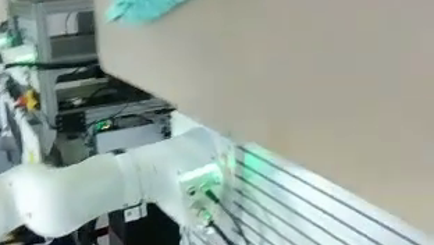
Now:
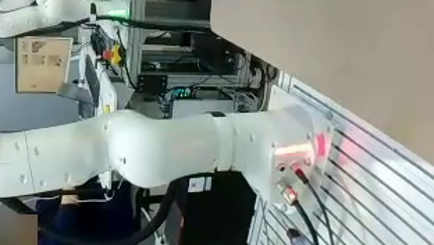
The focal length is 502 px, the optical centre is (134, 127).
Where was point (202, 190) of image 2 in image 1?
[138, 217]
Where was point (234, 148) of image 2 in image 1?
[140, 182]
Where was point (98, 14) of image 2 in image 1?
[5, 63]
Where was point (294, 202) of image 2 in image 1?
[210, 223]
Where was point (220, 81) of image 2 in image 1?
[138, 107]
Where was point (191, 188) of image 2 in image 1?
[127, 218]
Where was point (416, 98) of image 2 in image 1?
[289, 112]
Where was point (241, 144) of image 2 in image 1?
[146, 177]
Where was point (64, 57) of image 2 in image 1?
out of view
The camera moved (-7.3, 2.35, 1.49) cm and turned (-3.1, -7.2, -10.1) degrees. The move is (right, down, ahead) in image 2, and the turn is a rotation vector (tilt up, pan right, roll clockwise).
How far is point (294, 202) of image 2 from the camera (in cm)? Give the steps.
In image 1: (210, 223)
Lens distortion: too large to triangulate
Depth by eye ≈ 89.7 cm
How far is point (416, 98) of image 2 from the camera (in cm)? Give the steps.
In image 1: (289, 112)
Lens distortion: too large to triangulate
Depth by eye ≈ 49.9 cm
